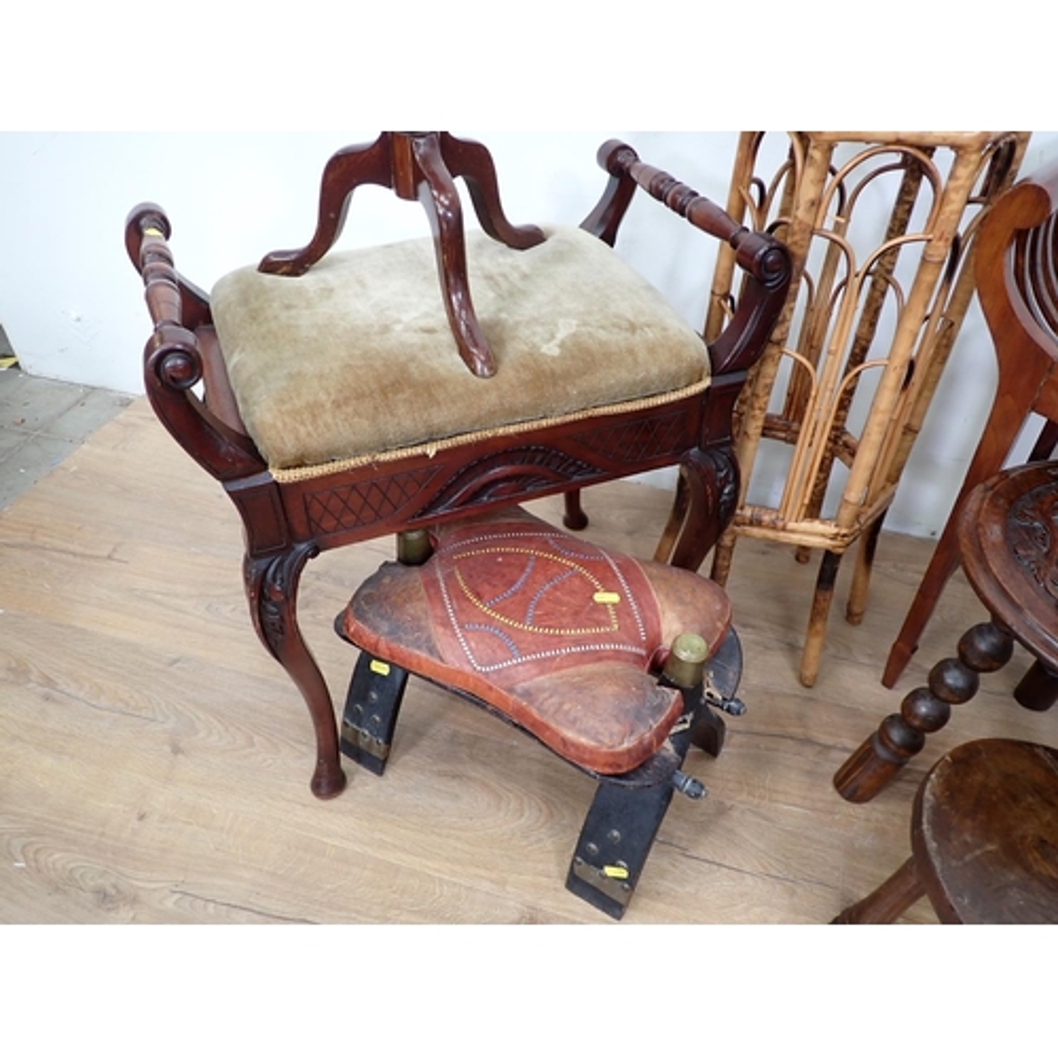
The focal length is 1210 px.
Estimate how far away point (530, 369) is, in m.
1.168
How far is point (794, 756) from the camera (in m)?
1.472
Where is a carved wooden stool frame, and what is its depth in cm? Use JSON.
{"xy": [468, 464], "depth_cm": 120.0}
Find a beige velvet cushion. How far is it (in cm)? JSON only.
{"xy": [411, 365], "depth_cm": 114.4}
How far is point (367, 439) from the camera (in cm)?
112.1
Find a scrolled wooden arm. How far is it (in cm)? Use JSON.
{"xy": [183, 354], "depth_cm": 102.1}
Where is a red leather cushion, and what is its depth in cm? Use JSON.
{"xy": [542, 631], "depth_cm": 120.5}
